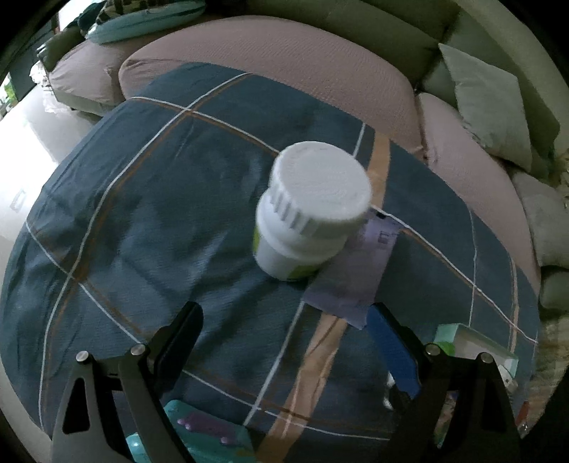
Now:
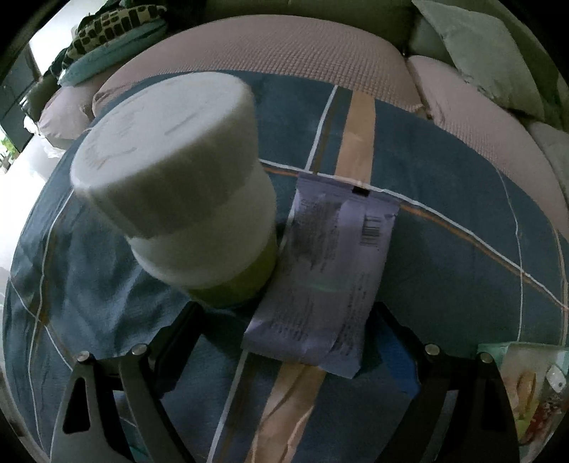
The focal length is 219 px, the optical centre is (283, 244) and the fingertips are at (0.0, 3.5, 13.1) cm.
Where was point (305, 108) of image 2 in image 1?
[343, 142]
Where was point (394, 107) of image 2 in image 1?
[403, 151]
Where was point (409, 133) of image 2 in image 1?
[411, 176]
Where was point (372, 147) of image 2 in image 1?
[385, 183]
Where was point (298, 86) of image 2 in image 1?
[337, 118]
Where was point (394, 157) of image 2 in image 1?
[399, 193]
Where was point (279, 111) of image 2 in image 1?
[323, 138]
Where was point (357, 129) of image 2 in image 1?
[376, 167]
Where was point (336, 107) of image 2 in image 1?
[364, 146]
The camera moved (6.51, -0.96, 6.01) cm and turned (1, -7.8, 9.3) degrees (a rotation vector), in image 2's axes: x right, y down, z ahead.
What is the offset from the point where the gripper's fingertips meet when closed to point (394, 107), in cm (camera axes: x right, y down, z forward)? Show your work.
In image 1: (403, 151)
Lens distortion: large, but it has little effect on this depth
Without the rotation = (403, 151) rotated by (-1, 7.8, -9.3) degrees = (425, 126)
Shift in x = 425 − 394 = 31 px
Pixels from centre = 425 − 283 = 142 px
Depth = (focal length × move right − pixels from centre × move ahead) ÷ shift = (219 × 6.51 − 142 × 6.01) ÷ 31 = (1425.69 − 853.42) ÷ 31 = 572.27 ÷ 31 = 18.5 cm
Right of the camera ≈ 12.4 cm
Down from the camera ≈ -15.3 cm
From the fingertips = (right, down, depth) − fingertips = (12.4, -15.3, 18.5) − (0.0, 3.5, 13.1) = (12.4, -18.8, 5.4) cm
Is that point where the fingertips would close? no
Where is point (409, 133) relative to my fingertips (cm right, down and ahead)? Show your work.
In image 1: (411, 176)
Lens distortion: large, but it has little effect on this depth
Without the rotation = (411, 176) rotated by (-1, 7.8, -9.3) degrees = (439, 150)
Shift in x = 439 − 409 = 30 px
Pixels from centre = 439 − 283 = 156 px
Depth = (focal length × move right − pixels from centre × move ahead) ÷ shift = (219 × 6.51 − 156 × 6.01) ÷ 30 = (1425.69 − 937.56) ÷ 30 = 488.13 ÷ 30 = 16.3 cm
Right of the camera ≈ 12.0 cm
Down from the camera ≈ -10.5 cm
From the fingertips = (right, down, depth) − fingertips = (12.0, -10.5, 16.3) − (0.0, 3.5, 13.1) = (12.0, -14.0, 3.2) cm
Is that point where the fingertips would close? no
